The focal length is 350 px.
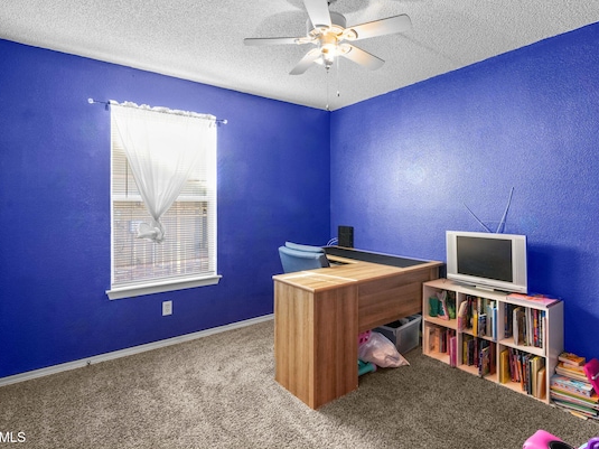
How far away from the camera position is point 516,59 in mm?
2684

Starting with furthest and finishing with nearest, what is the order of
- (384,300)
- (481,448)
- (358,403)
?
(384,300) → (358,403) → (481,448)

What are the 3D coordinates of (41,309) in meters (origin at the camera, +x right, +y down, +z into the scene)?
(-1.95, 0.64, 2.71)

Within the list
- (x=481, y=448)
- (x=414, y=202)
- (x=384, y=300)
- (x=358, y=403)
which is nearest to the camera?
(x=481, y=448)

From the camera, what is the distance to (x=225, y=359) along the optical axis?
9.69 ft

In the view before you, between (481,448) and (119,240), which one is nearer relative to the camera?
(481,448)

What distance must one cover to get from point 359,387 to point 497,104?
2463 mm

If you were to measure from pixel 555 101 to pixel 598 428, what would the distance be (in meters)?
2.12

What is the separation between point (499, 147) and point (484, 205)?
0.49 m

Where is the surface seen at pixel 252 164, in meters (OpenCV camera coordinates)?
(-0.50, -0.65, 3.79)

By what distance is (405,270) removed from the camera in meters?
2.88

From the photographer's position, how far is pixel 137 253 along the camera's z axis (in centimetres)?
314

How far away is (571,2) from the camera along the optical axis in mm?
2047

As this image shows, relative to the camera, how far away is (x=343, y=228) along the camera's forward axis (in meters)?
4.29

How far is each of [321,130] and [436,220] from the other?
1863 millimetres

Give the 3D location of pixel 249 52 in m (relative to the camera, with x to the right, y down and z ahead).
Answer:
(-0.39, -1.34, 2.73)

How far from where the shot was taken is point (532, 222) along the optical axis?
2.65 metres

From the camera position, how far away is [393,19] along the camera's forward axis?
1.72m

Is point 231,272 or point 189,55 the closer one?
point 189,55

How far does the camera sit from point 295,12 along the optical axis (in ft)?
7.07

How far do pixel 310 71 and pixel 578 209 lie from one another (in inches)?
92.1

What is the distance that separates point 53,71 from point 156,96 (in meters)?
0.75

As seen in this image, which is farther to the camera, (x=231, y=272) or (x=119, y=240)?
(x=231, y=272)
